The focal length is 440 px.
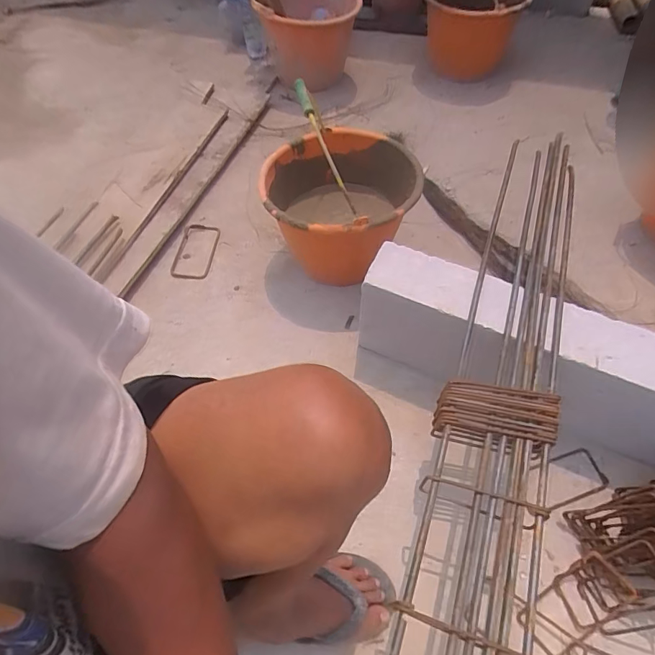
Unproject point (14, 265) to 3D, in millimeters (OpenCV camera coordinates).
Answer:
(-148, -29, 208)

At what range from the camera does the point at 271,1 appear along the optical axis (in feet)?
4.827

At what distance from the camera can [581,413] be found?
2.402 feet

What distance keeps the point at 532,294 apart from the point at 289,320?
1.644 ft

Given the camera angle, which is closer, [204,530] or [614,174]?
[204,530]

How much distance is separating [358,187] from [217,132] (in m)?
0.537

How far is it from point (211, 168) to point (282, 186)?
304 millimetres

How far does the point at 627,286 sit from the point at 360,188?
2.175 ft

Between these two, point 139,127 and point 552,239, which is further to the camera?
point 139,127

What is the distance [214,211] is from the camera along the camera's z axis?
1.186 metres

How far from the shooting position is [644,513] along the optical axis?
2.107ft

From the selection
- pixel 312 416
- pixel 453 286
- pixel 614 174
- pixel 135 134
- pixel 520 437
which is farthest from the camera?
pixel 135 134

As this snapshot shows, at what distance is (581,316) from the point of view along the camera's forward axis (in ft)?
2.306

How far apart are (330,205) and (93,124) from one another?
36.20 inches

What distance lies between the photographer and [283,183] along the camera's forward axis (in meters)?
1.105

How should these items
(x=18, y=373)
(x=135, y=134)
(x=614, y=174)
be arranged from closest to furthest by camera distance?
(x=18, y=373) → (x=614, y=174) → (x=135, y=134)

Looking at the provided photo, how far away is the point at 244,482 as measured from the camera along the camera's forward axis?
0.314 metres

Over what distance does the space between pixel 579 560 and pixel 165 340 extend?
0.871 metres

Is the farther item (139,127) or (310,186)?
(139,127)

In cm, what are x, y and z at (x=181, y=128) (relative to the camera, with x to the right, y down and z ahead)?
(-44.4, -60.6, 134.8)

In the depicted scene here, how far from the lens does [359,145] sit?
3.356ft

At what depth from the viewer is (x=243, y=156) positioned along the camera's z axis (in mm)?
1359

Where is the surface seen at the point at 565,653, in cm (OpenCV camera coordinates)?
(34.4, 47.1, 64.0)
